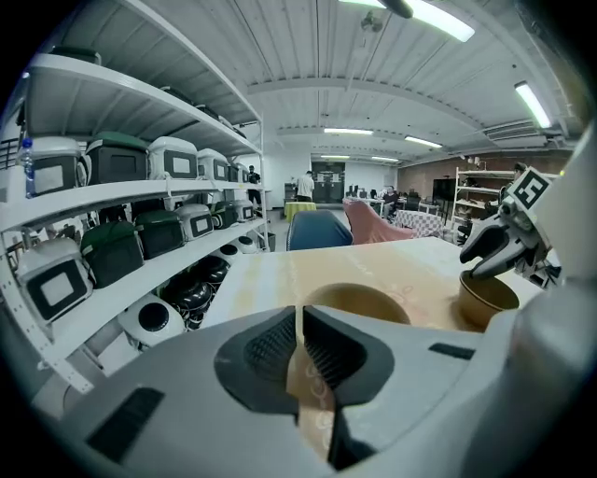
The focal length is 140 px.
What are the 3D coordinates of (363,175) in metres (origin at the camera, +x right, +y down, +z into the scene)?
(2.436, -2.512, 5.020)

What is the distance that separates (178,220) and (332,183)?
524.5 cm

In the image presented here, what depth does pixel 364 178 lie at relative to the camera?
5056mm

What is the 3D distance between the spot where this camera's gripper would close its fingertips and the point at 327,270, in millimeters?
196

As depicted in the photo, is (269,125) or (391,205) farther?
(391,205)

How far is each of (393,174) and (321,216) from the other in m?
6.03

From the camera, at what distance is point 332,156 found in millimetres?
4789

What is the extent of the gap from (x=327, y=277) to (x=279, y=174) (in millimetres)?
5173

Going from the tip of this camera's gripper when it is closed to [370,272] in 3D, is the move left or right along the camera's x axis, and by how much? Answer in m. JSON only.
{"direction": "right", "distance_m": 0.143}

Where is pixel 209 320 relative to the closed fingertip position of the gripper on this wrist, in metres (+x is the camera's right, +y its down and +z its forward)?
(-0.140, 0.064, 0.054)

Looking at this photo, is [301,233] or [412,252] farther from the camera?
[301,233]

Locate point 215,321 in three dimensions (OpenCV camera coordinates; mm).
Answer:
(-122, 117, 164)

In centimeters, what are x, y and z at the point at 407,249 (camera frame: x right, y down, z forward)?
(34.0, 3.6, 39.1)

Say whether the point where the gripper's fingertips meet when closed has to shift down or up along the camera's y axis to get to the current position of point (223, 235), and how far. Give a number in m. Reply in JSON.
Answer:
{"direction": "up", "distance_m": 0.077}

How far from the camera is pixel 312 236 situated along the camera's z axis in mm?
806

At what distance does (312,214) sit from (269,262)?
0.56 m

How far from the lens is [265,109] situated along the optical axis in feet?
8.05

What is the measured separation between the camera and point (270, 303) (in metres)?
0.20

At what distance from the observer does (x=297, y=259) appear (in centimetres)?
35.2

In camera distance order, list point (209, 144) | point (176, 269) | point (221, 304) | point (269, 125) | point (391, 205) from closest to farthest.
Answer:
point (221, 304) < point (176, 269) < point (209, 144) < point (269, 125) < point (391, 205)

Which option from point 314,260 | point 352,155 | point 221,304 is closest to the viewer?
point 221,304

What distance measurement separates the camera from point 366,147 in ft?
14.99

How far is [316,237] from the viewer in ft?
2.68

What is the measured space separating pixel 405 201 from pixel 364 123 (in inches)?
116.95

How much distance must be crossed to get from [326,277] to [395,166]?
21.972 ft

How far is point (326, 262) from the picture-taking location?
0.33 m
